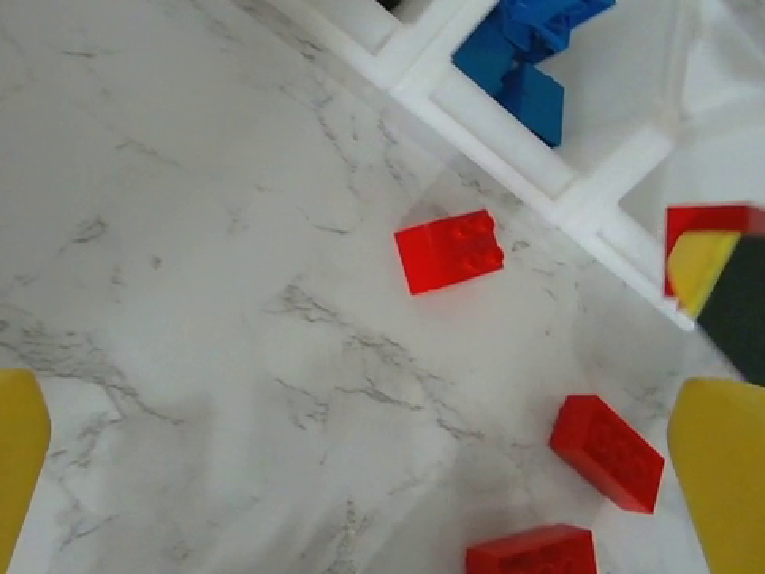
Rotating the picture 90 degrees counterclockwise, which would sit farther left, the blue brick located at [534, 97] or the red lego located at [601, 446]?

the blue brick

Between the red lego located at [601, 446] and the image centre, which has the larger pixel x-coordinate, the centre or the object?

the object

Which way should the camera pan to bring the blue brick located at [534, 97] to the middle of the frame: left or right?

right

